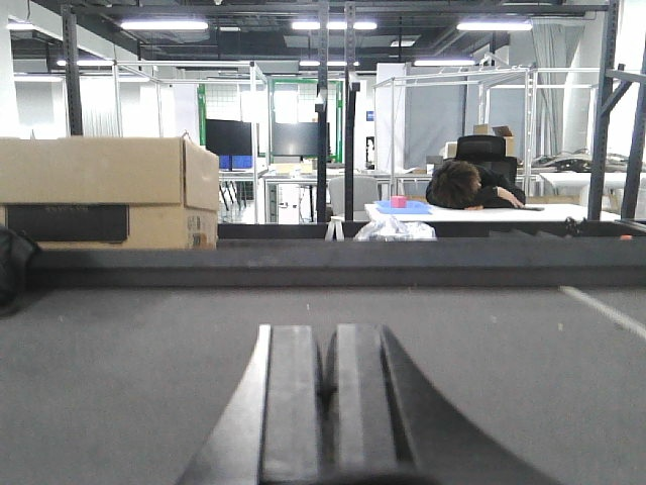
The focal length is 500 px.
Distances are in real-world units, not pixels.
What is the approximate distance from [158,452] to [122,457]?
31 millimetres

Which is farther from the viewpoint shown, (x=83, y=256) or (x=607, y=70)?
(x=607, y=70)

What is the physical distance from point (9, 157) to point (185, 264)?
39.0cm

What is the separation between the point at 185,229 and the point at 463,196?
1.62m

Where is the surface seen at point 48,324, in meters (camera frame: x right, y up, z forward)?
(-0.419, -0.152, 0.770)

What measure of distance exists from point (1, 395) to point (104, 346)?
0.15 metres

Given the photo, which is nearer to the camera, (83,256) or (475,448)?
(475,448)

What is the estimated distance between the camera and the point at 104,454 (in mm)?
449

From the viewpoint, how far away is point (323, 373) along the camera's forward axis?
9.9 cm

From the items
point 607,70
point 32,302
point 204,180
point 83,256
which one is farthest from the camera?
point 607,70

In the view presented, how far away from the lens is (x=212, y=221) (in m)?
1.14

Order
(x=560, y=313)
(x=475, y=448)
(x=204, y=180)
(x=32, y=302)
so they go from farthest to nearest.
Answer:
(x=204, y=180)
(x=32, y=302)
(x=560, y=313)
(x=475, y=448)

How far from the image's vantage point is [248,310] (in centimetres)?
82.6

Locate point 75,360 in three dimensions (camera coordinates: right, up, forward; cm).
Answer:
(-31.6, -17.2, 64.3)

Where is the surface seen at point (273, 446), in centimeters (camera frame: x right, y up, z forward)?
(-0.8, -3.6, 8.1)

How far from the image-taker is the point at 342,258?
0.93 m

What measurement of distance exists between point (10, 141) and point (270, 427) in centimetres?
107.5

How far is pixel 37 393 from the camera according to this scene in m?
0.56

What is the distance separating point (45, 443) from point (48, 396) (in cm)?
9.9

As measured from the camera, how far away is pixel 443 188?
234.3 cm

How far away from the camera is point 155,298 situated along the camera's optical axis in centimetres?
89.7

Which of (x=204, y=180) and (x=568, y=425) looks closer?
(x=568, y=425)

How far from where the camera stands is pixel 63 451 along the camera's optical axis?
45.3 cm
